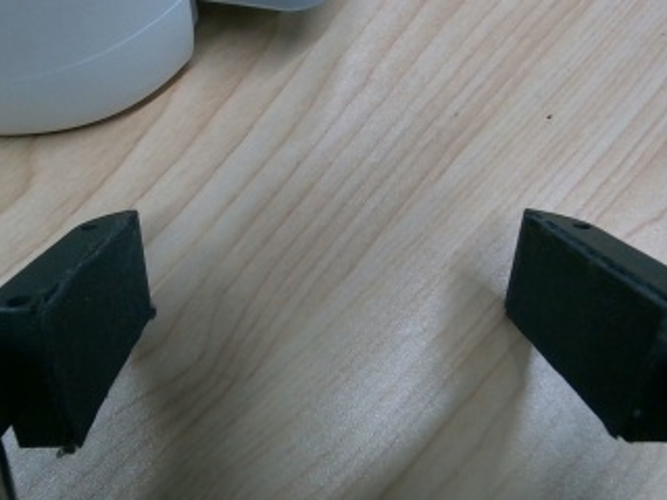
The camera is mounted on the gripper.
Looking at this photo, what's the depth of the point at (486, 213) (mm)? Roughly is fine.
Answer: The photo places the point at (486, 213) at a depth of 114 millimetres.
Looking at this photo, what's the depth of the point at (267, 261) (mm)? Roughly is fine.
Answer: The photo places the point at (267, 261) at a depth of 104 millimetres.
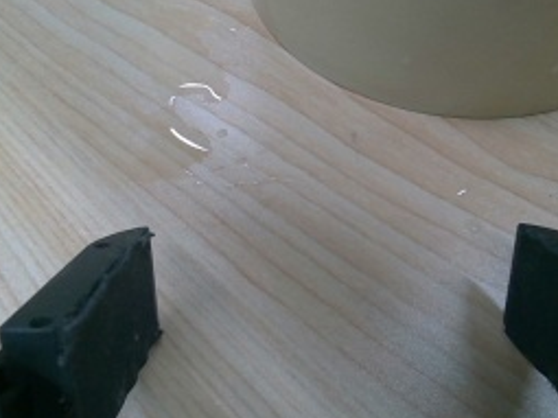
Looking at this photo, what's the depth of the point at (152, 401) (mm)? Roughly is fine.
Answer: The photo places the point at (152, 401) at a depth of 95 millimetres.
Looking at this photo, what's the depth of the point at (421, 77) (mm)? Roughly is fine.
Answer: The photo places the point at (421, 77) at a depth of 122 millimetres.
